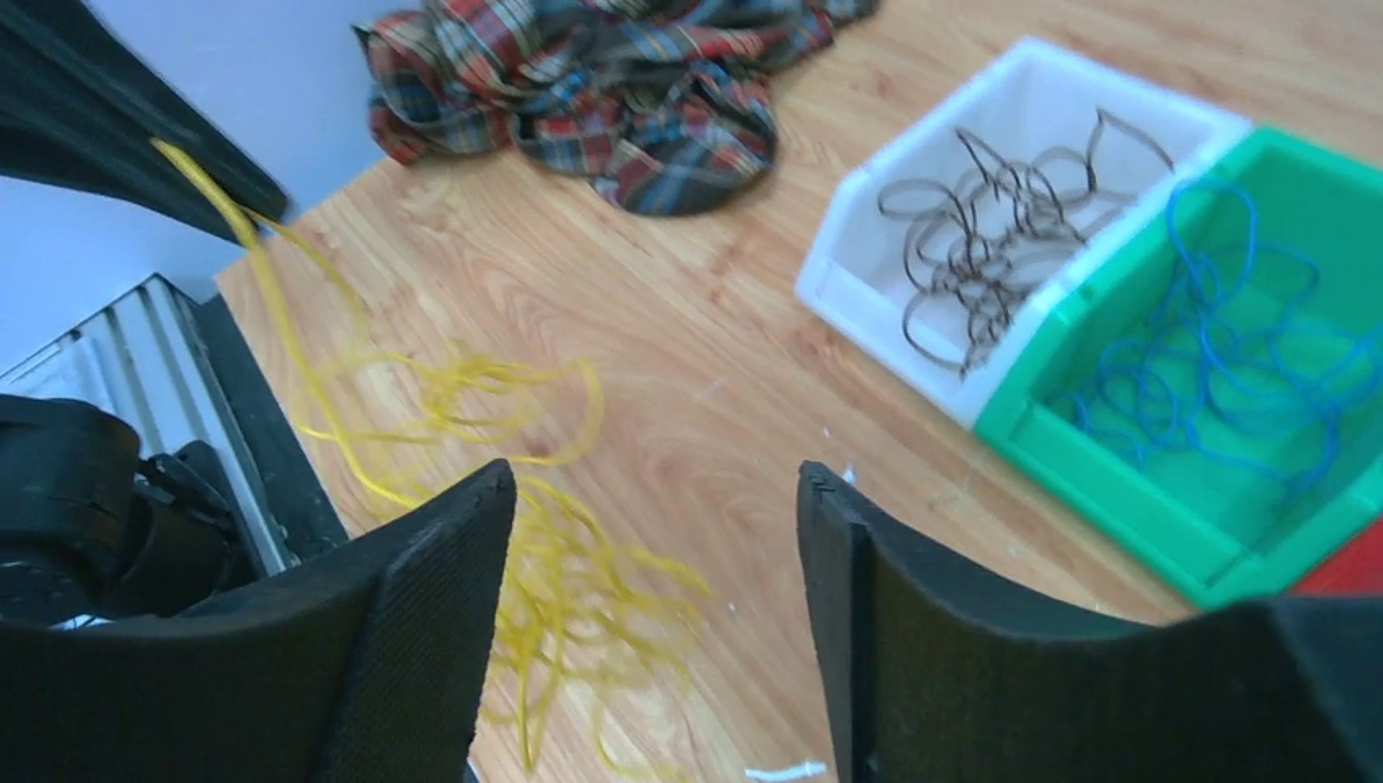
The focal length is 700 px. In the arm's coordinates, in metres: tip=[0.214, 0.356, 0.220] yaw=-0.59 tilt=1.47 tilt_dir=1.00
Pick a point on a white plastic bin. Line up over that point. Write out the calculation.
White plastic bin: at (1029, 105)
Going straight down, the gripper lands at: (769, 681)
Offset right in the image ~ 0.172 m
Offset up in the image ~ 0.279 m
Image right, in the arm's axes = (cos(yaw), sin(yaw)) = (cos(-0.59), sin(-0.59)) = (0.831, -0.556)
Image up, in the arm's axes = (-sin(yaw), cos(yaw)) = (0.556, 0.831)
Move = offset right * image right + offset up * image up = 0.172 * (0.831, -0.556) + 0.279 * (0.556, 0.831) = (0.298, 0.136) m
Target = tip + move = (0.214, 0.356) + (0.298, 0.136) = (0.512, 0.492) m
Length of the move = sqrt(0.298**2 + 0.136**2) = 0.328 m
Already lined up (within 0.02 m)? 0.328 >= 0.02, so no
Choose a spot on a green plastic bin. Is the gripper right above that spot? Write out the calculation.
Green plastic bin: at (1168, 506)
Going straight down, the gripper lands at: (769, 681)
Offset right in the image ~ 0.165 m
Offset up in the image ~ 0.045 m
Image right, in the arm's axes = (cos(yaw), sin(yaw)) = (cos(-0.59), sin(-0.59)) = (0.831, -0.556)
Image up, in the arm's axes = (-sin(yaw), cos(yaw)) = (0.556, 0.831)
Move = offset right * image right + offset up * image up = 0.165 * (0.831, -0.556) + 0.045 * (0.556, 0.831) = (0.162, -0.054) m
Target = tip + move = (0.214, 0.356) + (0.162, -0.054) = (0.376, 0.302) m
Length of the move = sqrt(0.162**2 + (-0.054)**2) = 0.171 m
Lined up (within 0.02 m)? 0.171 >= 0.02, so no
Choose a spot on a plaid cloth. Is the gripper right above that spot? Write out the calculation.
Plaid cloth: at (617, 85)
Going straight down, the gripper lands at: (769, 681)
Offset right in the image ~ -0.070 m
Offset up in the image ~ 0.374 m
Image right, in the arm's axes = (cos(yaw), sin(yaw)) = (cos(-0.59), sin(-0.59)) = (0.831, -0.556)
Image up, in the arm's axes = (-sin(yaw), cos(yaw)) = (0.556, 0.831)
Move = offset right * image right + offset up * image up = -0.070 * (0.831, -0.556) + 0.374 * (0.556, 0.831) = (0.150, 0.350) m
Target = tip + move = (0.214, 0.356) + (0.150, 0.350) = (0.364, 0.706) m
Length of the move = sqrt(0.150**2 + 0.350**2) = 0.381 m
Lined up (within 0.02 m)? 0.381 >= 0.02, so no
